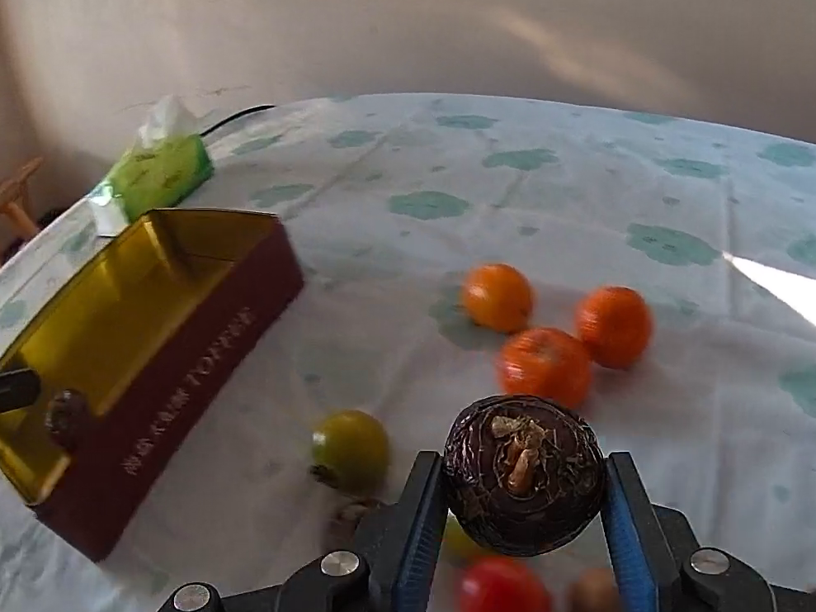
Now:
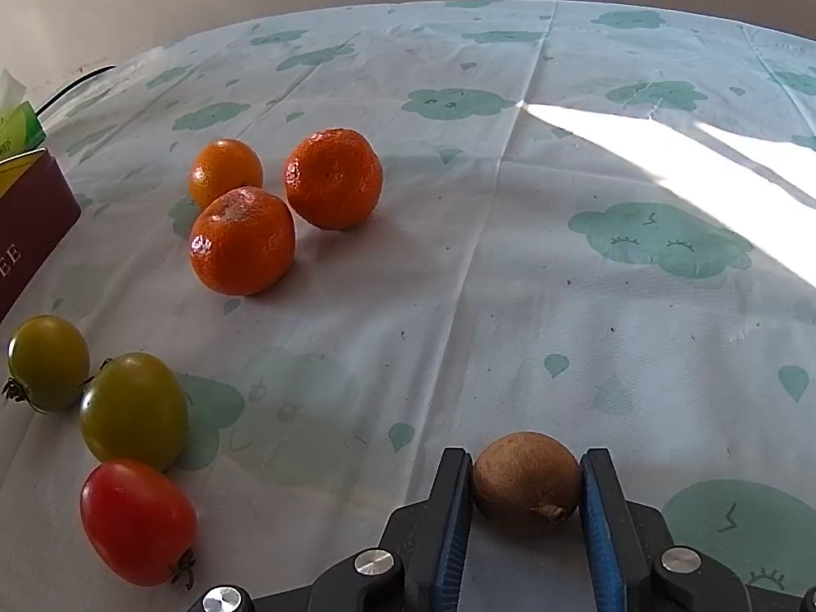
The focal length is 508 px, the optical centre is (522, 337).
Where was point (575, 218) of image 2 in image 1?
[784, 377]
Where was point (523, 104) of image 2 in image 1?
[728, 256]
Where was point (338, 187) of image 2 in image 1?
[628, 340]
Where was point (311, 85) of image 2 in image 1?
[530, 195]
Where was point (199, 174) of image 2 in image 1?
[478, 292]
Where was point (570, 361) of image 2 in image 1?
[789, 491]
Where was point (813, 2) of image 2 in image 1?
out of view
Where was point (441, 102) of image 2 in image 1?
[660, 242]
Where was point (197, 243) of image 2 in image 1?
[512, 369]
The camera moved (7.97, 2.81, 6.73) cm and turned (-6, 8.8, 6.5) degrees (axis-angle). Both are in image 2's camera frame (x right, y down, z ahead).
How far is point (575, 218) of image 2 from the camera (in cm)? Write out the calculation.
In image 1: (784, 377)
Lens distortion: too large to triangulate
Depth by eye ~ 19.5 cm
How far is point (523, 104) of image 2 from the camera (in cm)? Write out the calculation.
In image 1: (728, 256)
Lens distortion: too large to triangulate
Depth by eye ~ 26.3 cm
